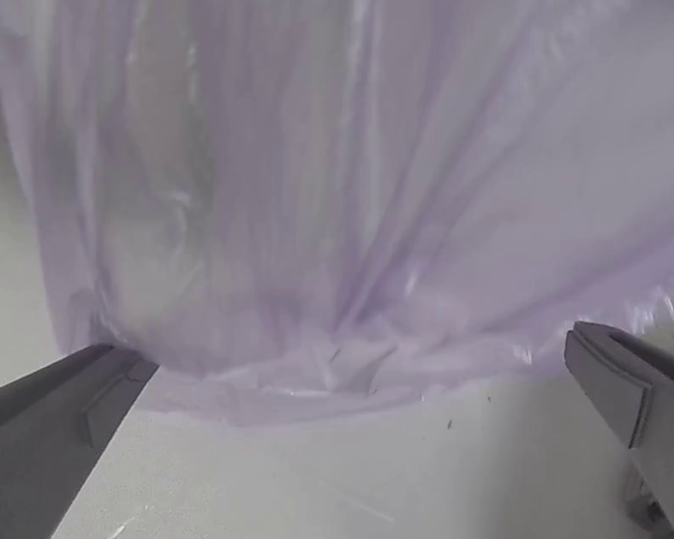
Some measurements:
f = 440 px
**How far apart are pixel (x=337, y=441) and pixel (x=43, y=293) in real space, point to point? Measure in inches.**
6.1 in.

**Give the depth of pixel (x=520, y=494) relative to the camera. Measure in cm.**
25.2 cm.

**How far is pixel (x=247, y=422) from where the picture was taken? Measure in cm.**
21.2 cm.

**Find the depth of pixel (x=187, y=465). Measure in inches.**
7.7 in.

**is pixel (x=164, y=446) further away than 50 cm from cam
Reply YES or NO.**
NO.

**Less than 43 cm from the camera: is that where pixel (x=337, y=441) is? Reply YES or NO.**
YES.

